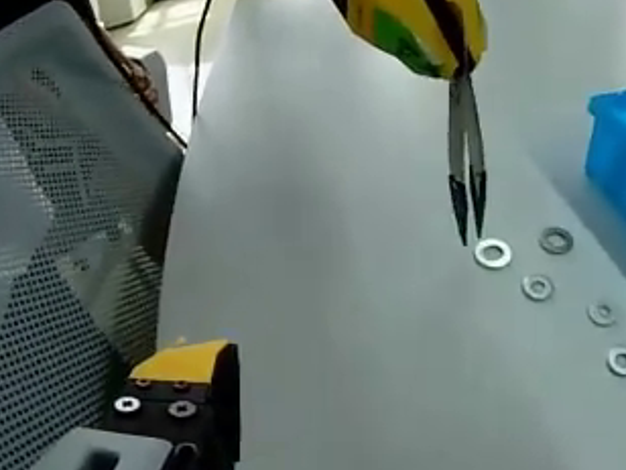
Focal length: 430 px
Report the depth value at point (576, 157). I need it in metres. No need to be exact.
0.25

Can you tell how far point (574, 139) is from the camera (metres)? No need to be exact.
0.26

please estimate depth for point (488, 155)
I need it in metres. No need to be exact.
0.26

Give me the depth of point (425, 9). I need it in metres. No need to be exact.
0.13

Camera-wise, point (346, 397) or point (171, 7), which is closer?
point (346, 397)

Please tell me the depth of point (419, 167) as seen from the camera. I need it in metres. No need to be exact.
0.27

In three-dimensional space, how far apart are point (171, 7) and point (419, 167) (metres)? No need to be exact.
4.34

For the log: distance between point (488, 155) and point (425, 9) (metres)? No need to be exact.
0.16

